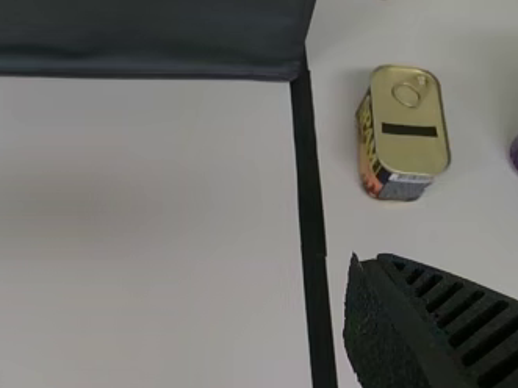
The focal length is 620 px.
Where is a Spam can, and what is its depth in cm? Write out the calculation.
Position in the image: (399, 116)
Edge pixels: (400, 67), (406, 201)
Size in the image = sqrt((406 - 400)**2 + (201 - 67)**2) = 134 px
Actual size ~ 11.0 cm
Depth = focal length * actual size / size in the image = 620 * 11.0 / 134 = 50.9 cm
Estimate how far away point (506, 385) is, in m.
0.078
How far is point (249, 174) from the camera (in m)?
0.504
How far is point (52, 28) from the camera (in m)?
0.500
